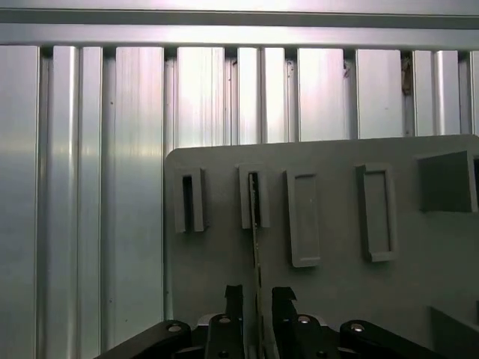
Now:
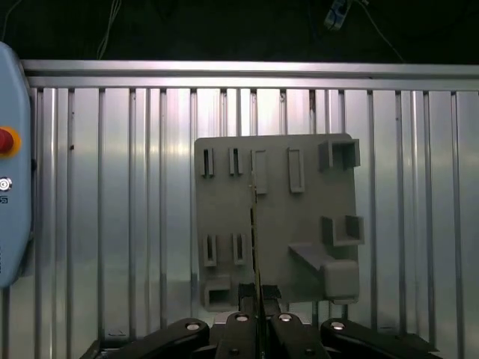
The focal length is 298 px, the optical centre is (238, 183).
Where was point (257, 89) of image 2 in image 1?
[299, 48]
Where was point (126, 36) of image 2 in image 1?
hidden
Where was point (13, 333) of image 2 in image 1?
out of view
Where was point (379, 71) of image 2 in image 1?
out of view
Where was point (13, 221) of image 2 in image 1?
out of view
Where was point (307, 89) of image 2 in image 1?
[398, 49]
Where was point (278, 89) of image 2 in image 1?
[340, 49]
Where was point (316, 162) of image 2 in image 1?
[418, 196]
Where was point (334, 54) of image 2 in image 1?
hidden
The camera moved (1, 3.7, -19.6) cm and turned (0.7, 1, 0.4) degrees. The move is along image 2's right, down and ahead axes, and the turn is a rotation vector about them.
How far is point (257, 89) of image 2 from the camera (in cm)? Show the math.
In image 1: (299, 48)
Lens distortion: small
With the camera's turn undone = (299, 48) rotated by (-0.7, -1, -0.4) degrees = (292, 52)
Shift in y = 52 - 89 = -37 px
Pixels from centre = 52 - 183 = -131 px
Depth = (focal length * move down - pixels from centre * move ahead) / shift = (298 * 3.7 - (-131) * (-19.6)) / (-37) = (1102.6 - 2567.6) / (-37) = -1465 / (-37) = 39.6 cm
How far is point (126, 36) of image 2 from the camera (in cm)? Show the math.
In image 1: hidden, so can't triangulate
Depth by eye ≈ 119.9 cm
